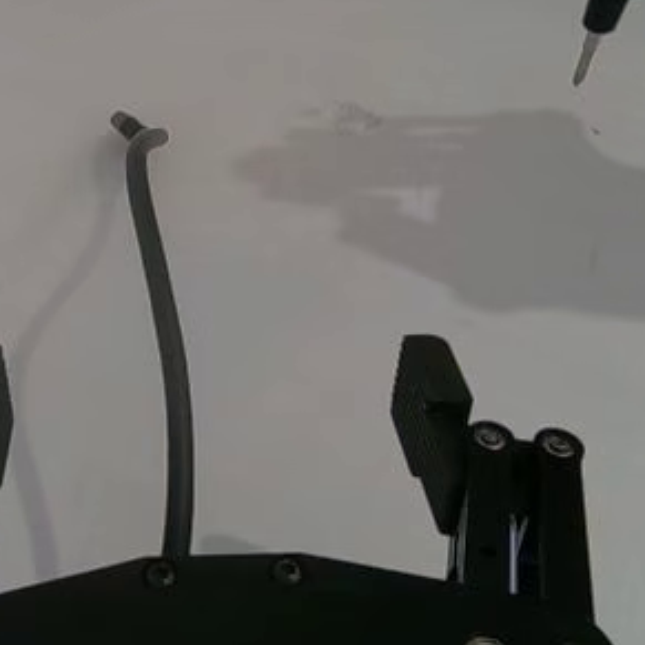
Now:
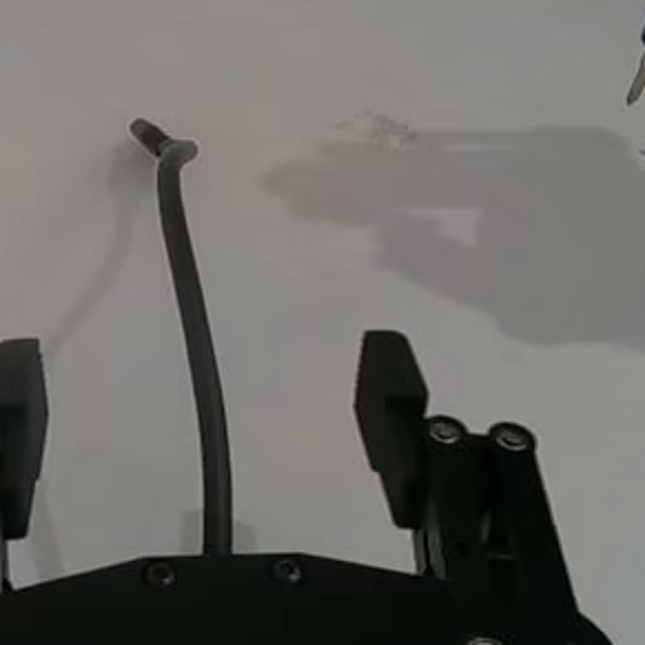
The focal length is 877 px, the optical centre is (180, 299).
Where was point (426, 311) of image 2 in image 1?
[393, 288]
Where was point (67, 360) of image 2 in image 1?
[51, 337]
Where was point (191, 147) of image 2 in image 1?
[161, 134]
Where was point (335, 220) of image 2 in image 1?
[303, 202]
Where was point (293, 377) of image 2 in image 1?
[263, 348]
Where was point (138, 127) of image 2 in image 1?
[117, 119]
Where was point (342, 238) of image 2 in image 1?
[309, 219]
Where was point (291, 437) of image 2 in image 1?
[261, 403]
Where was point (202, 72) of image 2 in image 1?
[177, 66]
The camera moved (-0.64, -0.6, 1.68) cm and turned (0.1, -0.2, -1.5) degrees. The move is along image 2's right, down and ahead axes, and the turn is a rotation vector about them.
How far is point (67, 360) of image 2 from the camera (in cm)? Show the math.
Same point in image 1: (51, 337)
Lens distortion: small
Without the rotation = (51, 337) rotated by (-0.1, 0.2, 1.5) degrees = (53, 335)
Shift in y = 335 - 360 = -25 px
Pixels from centre = 335 - 299 = 36 px
Depth = (focal length * move down - pixels from centre * move ahead) / shift = (877 * (-0.6) - 36 * 1.68) / (-25) = (-526.2 - 60.48) / (-25) = -586.68 / (-25) = 23.5 cm
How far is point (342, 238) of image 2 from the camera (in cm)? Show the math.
Same point in image 1: (309, 219)
Lens distortion: small
Without the rotation = (309, 219) rotated by (-0.1, 0.2, 1.5) degrees = (314, 224)
Shift in x = 314 - 342 = -28 px
Pixels from centre = 314 - 180 = 134 px
Depth = (focal length * move right - pixels from centre * move ahead) / shift = (877 * (-0.64) - 134 * 1.68) / (-28) = (-561.28 - 225.12) / (-28) = -786.4 / (-28) = 28.1 cm
